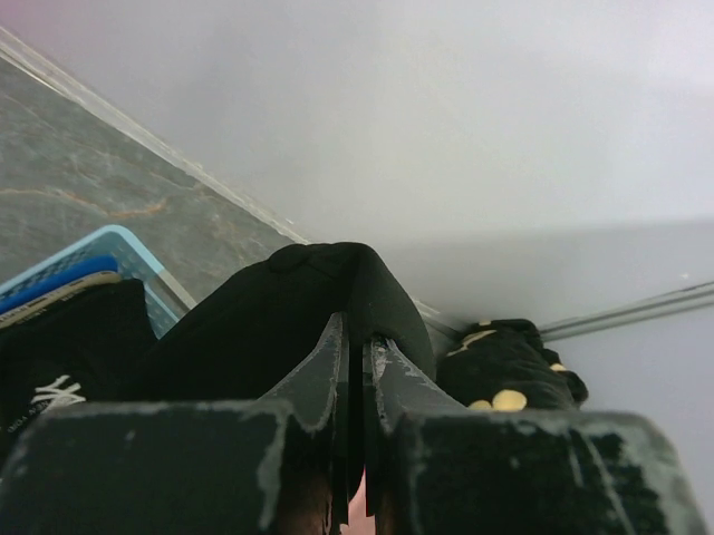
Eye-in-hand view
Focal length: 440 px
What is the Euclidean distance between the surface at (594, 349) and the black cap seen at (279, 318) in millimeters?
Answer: roughly 885 mm
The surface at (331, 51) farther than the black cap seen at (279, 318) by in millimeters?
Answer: roughly 275 mm
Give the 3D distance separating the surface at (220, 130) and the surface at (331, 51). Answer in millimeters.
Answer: roughly 185 mm
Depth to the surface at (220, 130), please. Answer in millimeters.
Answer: roughly 547 mm
